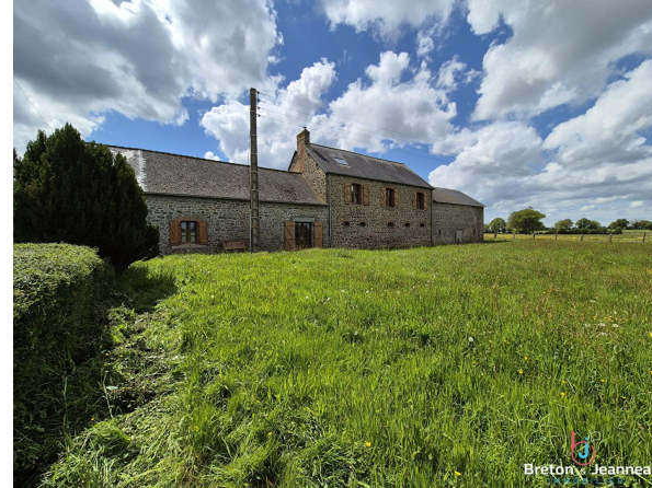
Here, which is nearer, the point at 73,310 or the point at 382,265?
the point at 73,310

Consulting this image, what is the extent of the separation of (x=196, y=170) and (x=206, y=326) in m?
14.7

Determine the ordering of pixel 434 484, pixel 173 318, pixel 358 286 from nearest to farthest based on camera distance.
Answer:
pixel 434 484 < pixel 173 318 < pixel 358 286

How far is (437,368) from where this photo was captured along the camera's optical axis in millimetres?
2398

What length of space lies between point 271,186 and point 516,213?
5815 centimetres

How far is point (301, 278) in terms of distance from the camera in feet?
20.2

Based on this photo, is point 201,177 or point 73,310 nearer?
point 73,310

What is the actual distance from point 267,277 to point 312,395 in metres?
4.21

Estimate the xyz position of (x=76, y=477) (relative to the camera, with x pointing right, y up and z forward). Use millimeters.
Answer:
(-1482, -1394, 1623)

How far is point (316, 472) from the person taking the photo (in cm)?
152

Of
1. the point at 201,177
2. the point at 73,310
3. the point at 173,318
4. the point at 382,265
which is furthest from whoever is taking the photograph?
the point at 201,177

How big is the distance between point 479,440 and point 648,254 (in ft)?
53.0

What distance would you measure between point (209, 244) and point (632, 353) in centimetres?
1499

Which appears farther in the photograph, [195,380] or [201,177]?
[201,177]

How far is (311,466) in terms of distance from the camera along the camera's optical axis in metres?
1.57

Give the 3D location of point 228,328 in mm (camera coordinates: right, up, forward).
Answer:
(-1195, -1050, 3272)

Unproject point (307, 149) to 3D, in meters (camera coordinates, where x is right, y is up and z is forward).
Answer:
(-1.38, 7.36, 20.17)

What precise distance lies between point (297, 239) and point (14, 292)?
15.2 metres

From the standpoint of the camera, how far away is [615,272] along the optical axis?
21.6 ft

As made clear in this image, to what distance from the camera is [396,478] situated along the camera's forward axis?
1397 millimetres

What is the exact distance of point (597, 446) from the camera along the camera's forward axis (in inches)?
58.4

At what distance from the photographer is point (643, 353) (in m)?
2.35

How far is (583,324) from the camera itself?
10.3 ft
